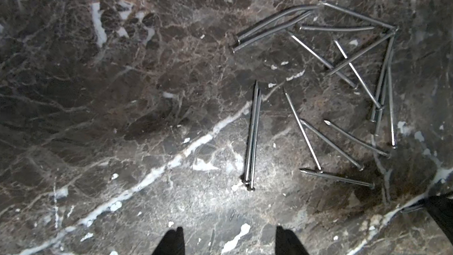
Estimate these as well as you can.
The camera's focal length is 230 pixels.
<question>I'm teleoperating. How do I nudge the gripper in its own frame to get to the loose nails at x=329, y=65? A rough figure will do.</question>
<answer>right by 79 mm, up by 37 mm, forward by 117 mm</answer>
